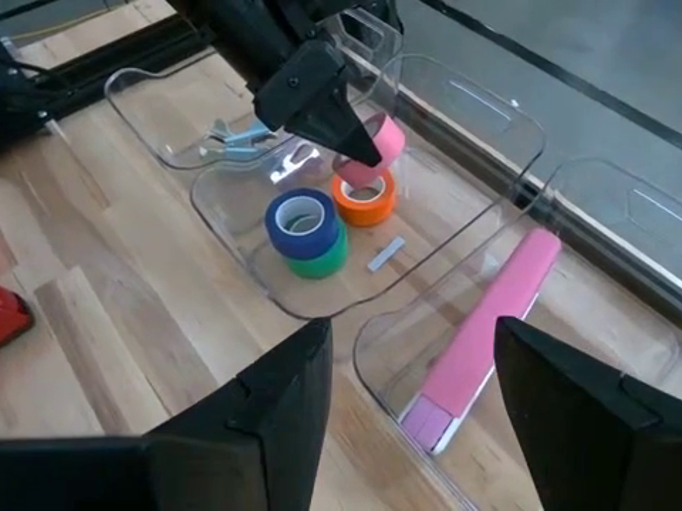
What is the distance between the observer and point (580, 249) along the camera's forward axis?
40.9 centimetres

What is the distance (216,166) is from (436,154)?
0.241m

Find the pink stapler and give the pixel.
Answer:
(490, 334)

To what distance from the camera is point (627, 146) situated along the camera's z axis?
5.075ft

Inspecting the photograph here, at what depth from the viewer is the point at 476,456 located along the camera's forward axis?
331 mm

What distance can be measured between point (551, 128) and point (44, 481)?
1.841 metres

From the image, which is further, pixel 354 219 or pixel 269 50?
pixel 354 219

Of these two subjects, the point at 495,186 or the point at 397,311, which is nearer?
the point at 397,311

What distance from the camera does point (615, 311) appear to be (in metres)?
0.378

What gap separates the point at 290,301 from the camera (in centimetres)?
41.8

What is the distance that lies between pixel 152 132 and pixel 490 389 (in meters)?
0.467

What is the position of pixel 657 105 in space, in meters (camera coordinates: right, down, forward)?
(1.187, -0.564, 1.645)

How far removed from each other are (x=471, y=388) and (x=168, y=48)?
0.574m

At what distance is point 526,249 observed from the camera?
331mm

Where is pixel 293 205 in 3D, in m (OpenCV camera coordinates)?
(-0.041, -0.045, 0.414)

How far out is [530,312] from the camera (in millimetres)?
386

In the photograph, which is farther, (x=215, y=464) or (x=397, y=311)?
(x=397, y=311)

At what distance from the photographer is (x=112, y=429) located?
37.2 centimetres
